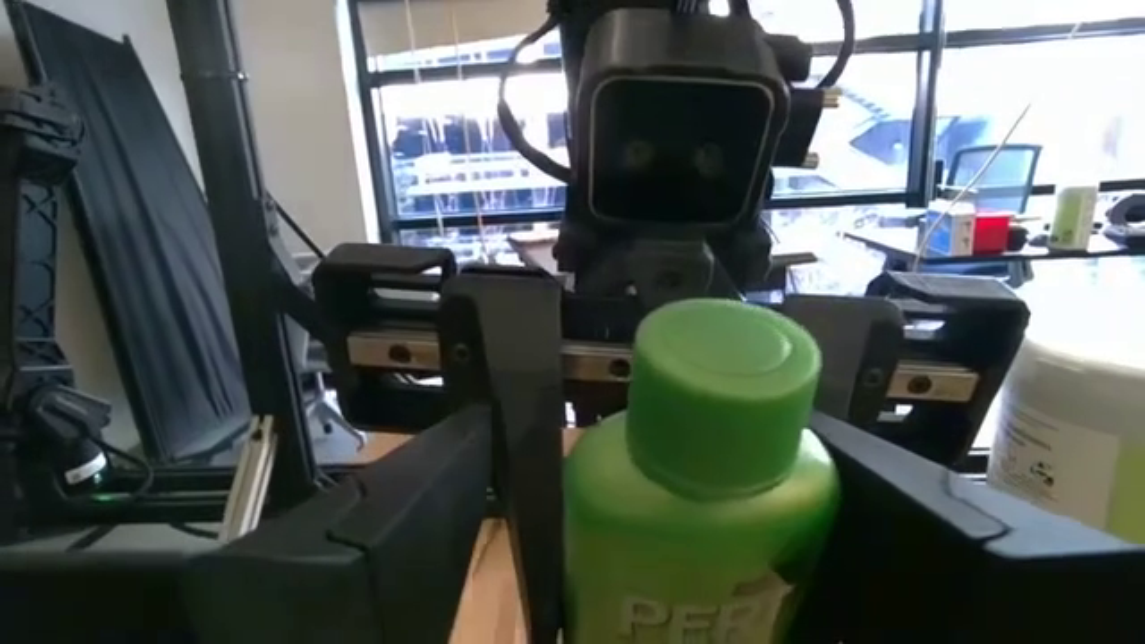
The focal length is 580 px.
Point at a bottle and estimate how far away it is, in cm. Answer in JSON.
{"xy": [702, 482], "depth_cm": 6.5}
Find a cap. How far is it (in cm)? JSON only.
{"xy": [725, 358], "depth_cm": 6.4}
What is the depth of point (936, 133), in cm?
319.7
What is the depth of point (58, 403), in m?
0.514
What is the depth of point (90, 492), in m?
0.559
